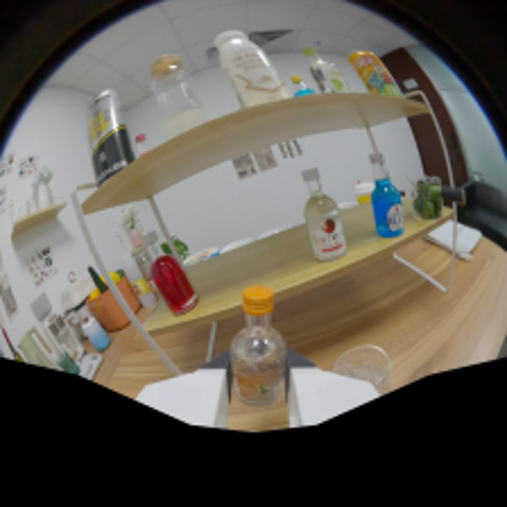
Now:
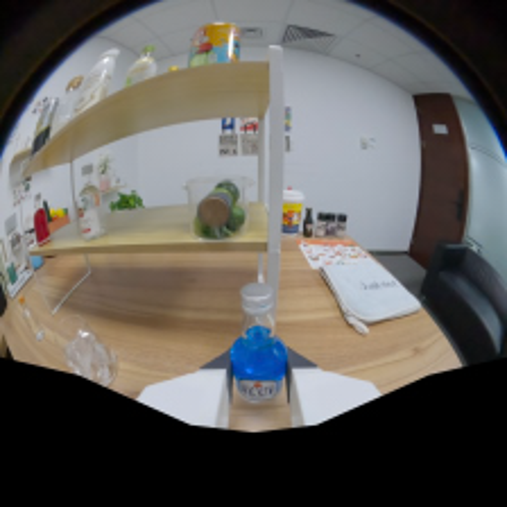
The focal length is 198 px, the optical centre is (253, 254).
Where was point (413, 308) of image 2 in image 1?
[479, 236]
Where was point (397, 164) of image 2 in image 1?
[391, 131]
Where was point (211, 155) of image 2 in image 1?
[233, 181]
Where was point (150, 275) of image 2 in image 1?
[303, 295]
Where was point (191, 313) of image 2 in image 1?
[384, 301]
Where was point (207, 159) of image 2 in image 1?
[229, 186]
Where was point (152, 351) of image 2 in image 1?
[392, 341]
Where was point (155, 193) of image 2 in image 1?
[188, 235]
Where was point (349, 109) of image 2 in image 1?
hidden
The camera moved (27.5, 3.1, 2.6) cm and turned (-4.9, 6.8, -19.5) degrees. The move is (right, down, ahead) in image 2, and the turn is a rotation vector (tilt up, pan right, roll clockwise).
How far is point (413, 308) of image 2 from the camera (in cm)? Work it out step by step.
In image 1: (479, 236)
Lens distortion: too large to triangulate
Estimated depth ≈ 27.5 cm
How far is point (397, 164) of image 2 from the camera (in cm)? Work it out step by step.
In image 1: (391, 131)
Lens distortion: too large to triangulate
Estimated depth ≈ 175.4 cm
